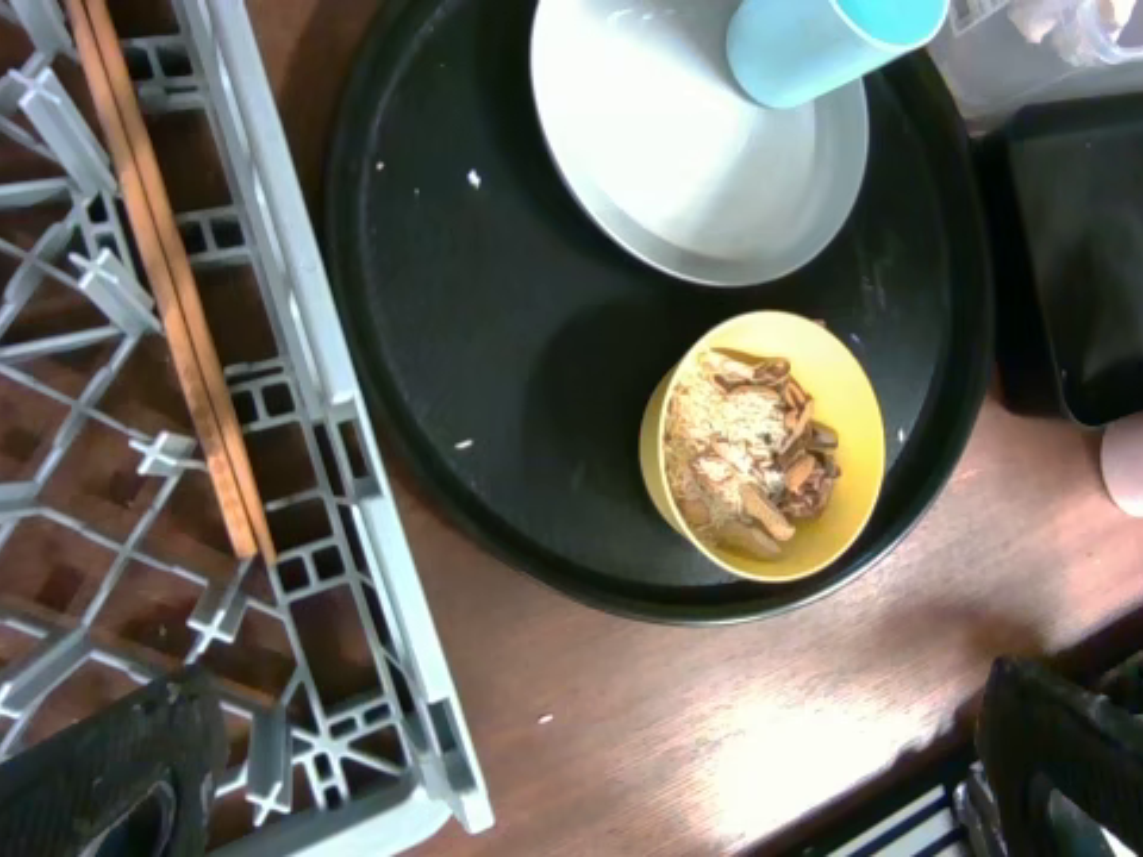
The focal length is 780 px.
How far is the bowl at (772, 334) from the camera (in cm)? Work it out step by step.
True size ~ 11.6 cm
Edge pixels: (678, 366), (864, 526)
Apparent size = sqrt((864 - 678)**2 + (526 - 366)**2) = 245 px
Distance = focal length * true size / apparent size = 780 * 11.6 / 245 = 36.9 cm
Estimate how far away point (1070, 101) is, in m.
0.46
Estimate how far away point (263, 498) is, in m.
0.30
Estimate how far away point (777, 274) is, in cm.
39.0
